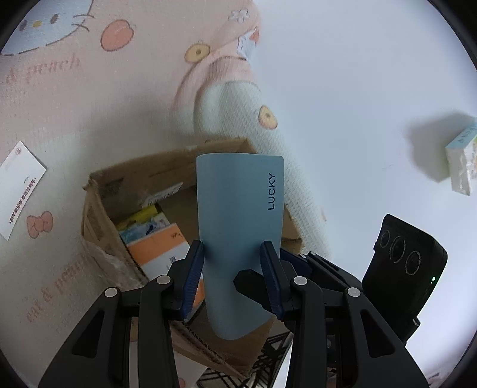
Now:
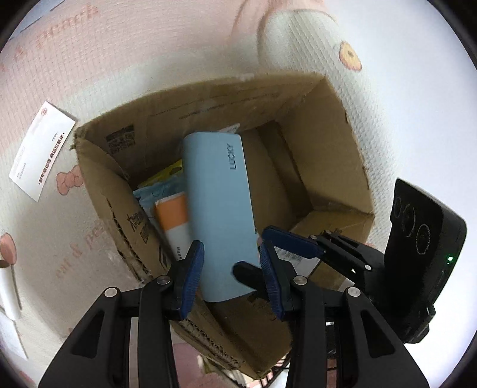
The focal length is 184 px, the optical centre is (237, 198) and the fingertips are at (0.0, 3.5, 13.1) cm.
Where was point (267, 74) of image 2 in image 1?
[206, 143]
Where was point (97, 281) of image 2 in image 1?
[68, 325]
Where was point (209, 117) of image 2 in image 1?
[165, 177]
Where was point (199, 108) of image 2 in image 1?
[161, 170]
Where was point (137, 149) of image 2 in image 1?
[116, 198]
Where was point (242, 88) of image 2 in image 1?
[189, 155]
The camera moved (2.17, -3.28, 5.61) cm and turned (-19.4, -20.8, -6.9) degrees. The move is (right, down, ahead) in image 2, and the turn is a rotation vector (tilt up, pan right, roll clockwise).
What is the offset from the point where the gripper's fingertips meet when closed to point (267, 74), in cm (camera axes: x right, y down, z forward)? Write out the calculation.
Match in image 1: (206, 143)
Lens distortion: too large to triangulate
Depth ≈ 13.7 cm
Right of the camera ≈ 2.7 cm
Down from the camera ≈ -11.3 cm
From the fingertips = (right, down, depth) - fingertips = (2.7, -11.3, 13.7) - (0.0, 3.5, 13.1) = (2.7, -14.8, 0.6) cm
Between the fingers? no
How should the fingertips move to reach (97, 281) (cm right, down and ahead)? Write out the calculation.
Match in image 1: (68, 325)
Lens distortion: too large to triangulate
Depth ≈ 19.2 cm
Right of the camera ≈ -20.6 cm
Down from the camera ≈ 12.1 cm
From the fingertips = (right, down, depth) - fingertips = (-20.6, 12.1, 19.2) - (0.0, 3.5, 13.1) = (-20.6, 8.6, 6.1) cm
Between the fingers? no
